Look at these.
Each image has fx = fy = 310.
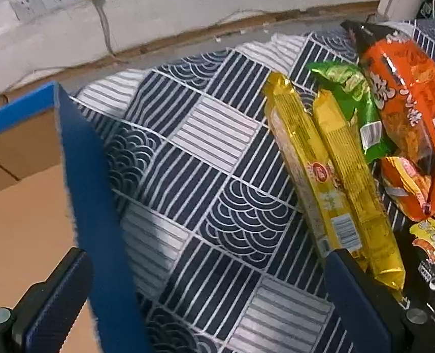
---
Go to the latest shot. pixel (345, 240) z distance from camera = 242 mm
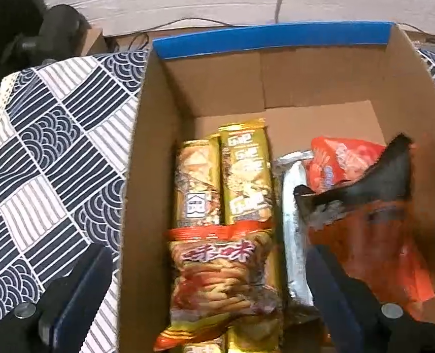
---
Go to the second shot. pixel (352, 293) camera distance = 81 mm
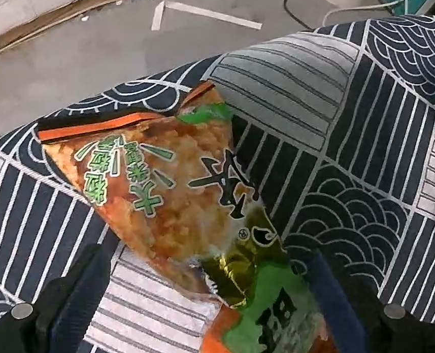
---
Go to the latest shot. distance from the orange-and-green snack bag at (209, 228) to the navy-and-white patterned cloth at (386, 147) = 129 mm
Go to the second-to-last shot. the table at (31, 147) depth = 339 mm
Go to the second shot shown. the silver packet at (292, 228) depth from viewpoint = 239 mm
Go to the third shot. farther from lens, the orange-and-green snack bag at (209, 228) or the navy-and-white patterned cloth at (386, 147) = the navy-and-white patterned cloth
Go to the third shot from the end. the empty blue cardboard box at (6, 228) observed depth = 305 mm
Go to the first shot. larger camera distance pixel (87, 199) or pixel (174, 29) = pixel (174, 29)
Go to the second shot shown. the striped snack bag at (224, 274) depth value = 175 mm
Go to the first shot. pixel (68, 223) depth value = 303 mm
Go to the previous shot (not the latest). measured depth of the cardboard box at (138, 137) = 207 mm
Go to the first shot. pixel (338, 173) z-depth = 276 mm
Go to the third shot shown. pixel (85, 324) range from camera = 84 mm
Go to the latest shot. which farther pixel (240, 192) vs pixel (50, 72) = pixel (50, 72)
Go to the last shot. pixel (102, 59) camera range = 570 mm
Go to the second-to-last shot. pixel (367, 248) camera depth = 162 mm
